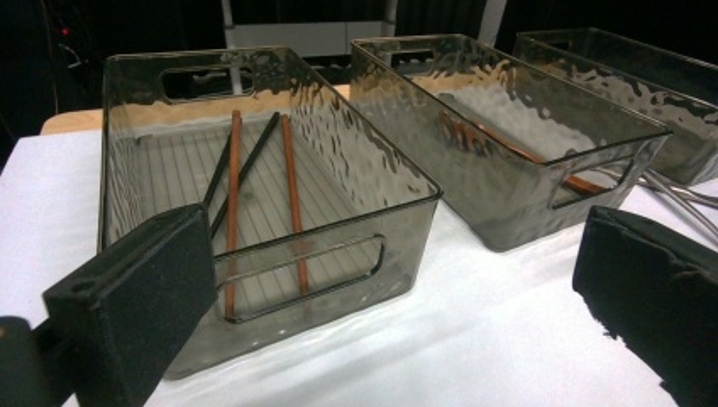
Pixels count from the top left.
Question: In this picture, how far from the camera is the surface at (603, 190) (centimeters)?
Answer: 28.6 cm.

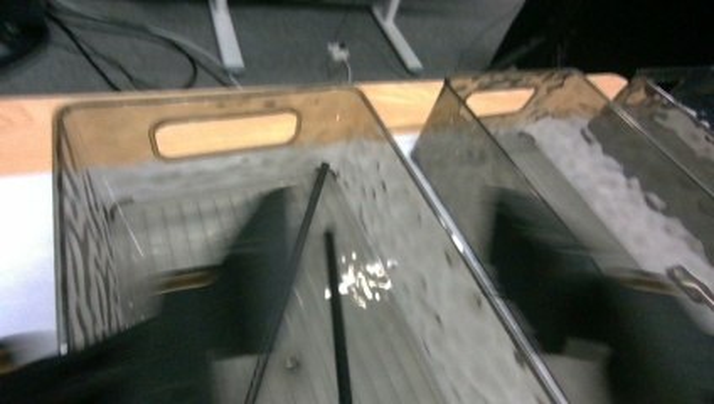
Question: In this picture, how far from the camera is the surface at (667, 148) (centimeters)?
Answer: 34.5 cm.

